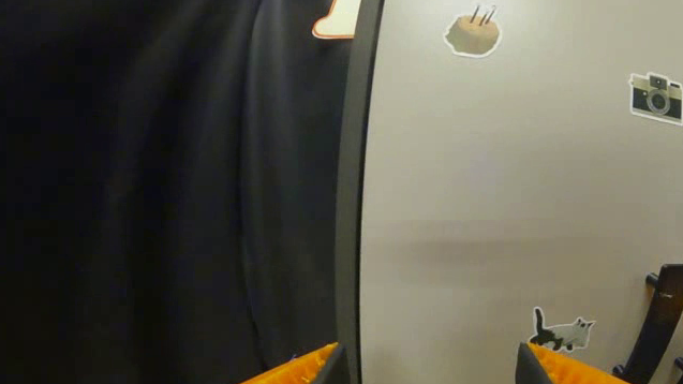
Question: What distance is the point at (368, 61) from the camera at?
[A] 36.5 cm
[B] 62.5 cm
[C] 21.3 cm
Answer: C

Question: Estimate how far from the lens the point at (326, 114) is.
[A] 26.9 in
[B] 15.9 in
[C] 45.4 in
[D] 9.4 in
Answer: A

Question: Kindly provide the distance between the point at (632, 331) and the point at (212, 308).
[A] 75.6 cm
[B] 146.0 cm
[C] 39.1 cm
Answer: A

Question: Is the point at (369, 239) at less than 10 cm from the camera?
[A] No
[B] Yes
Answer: A

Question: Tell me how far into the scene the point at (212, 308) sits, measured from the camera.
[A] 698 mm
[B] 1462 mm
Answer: A

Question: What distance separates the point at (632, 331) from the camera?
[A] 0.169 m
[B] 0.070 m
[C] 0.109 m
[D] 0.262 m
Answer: A

